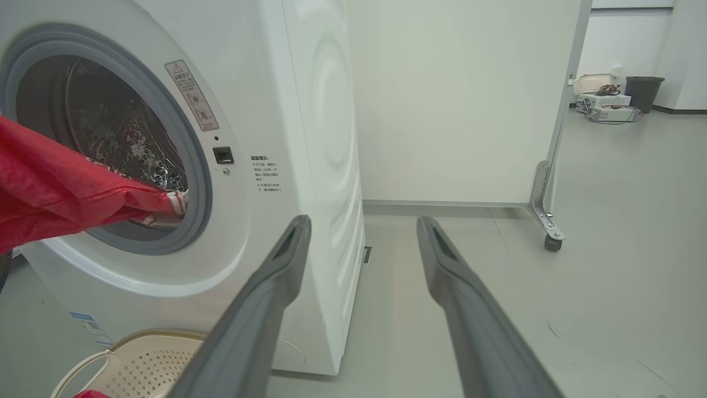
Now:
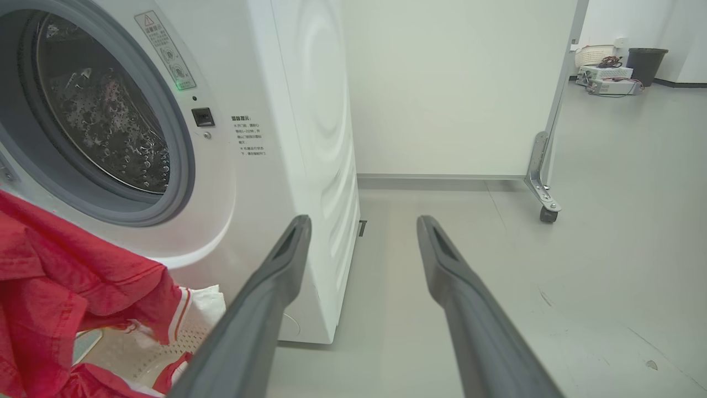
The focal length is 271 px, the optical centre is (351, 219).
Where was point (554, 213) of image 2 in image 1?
[559, 242]
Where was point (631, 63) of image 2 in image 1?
[628, 91]
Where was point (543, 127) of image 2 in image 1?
[544, 156]
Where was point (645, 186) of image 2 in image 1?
[649, 213]
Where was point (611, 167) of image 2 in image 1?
[614, 194]
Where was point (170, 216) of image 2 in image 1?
[185, 245]
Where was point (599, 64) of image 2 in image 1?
[597, 92]
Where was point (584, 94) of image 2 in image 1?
[584, 121]
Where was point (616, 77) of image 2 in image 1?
[615, 105]
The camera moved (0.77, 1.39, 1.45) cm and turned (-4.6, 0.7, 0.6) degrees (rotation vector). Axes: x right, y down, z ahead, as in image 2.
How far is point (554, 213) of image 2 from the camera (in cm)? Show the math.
Match in image 1: (559, 242)
Lens distortion: small
Without the rotation = (559, 242) rotated by (4.6, -0.7, -0.6) degrees = (553, 218)
Parallax in y = 218 - 213 = 5 px, too small to triangulate
Depth by eye ≈ 78.6 cm
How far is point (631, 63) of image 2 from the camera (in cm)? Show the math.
Match in image 1: (628, 91)
Lens distortion: too large to triangulate
Depth by eye ≈ 256.3 cm
